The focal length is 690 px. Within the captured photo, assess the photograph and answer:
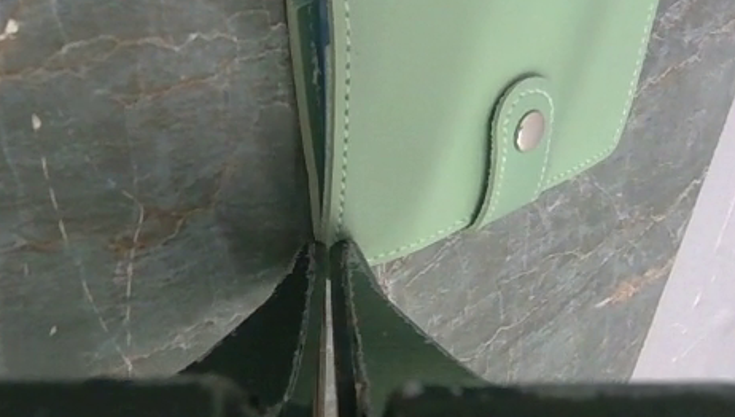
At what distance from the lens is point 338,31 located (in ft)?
0.388

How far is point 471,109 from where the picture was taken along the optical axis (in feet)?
0.495

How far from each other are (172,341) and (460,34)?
0.084m

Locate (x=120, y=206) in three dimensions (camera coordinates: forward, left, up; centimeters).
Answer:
(11.7, 4.3, 0.0)

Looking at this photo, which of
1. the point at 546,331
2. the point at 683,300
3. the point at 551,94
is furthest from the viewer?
the point at 683,300

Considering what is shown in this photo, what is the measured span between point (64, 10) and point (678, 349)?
0.334 m

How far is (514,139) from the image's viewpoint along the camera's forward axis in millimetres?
164

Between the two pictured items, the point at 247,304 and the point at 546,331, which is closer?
the point at 247,304

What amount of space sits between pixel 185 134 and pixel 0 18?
0.120ft

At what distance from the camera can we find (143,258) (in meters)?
0.125

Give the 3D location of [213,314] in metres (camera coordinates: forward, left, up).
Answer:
(0.141, 0.032, -0.022)

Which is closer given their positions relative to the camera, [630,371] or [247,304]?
[247,304]

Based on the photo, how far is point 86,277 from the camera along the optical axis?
11.8 cm

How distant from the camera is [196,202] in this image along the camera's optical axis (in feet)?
0.422

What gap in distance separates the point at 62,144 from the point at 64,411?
0.273 ft

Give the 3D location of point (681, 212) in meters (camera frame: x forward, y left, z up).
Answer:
(0.311, -0.139, -0.001)

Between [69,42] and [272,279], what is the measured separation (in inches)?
2.67

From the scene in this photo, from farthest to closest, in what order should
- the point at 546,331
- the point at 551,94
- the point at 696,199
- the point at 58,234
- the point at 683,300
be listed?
1. the point at 683,300
2. the point at 696,199
3. the point at 546,331
4. the point at 551,94
5. the point at 58,234

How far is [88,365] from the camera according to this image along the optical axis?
125 mm

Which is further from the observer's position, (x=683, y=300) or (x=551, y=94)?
(x=683, y=300)

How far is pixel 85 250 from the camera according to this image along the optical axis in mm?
116

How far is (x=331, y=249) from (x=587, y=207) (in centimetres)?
13.7

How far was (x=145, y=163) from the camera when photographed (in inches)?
4.64
